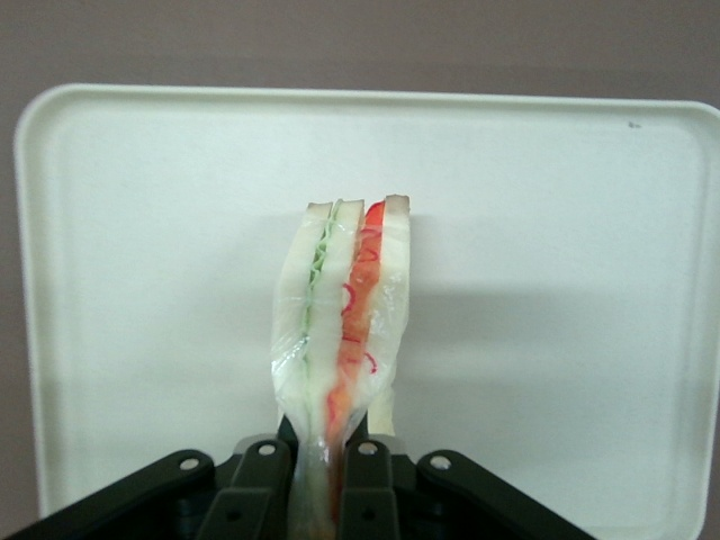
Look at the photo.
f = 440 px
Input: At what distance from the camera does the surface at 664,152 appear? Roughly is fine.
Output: Its depth is about 0.24 m.
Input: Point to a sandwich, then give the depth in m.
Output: 343,326, 0.14 m
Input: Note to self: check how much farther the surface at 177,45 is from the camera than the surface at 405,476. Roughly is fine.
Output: Estimated 0.11 m.
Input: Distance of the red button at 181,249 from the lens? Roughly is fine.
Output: The camera can't see the red button from here.
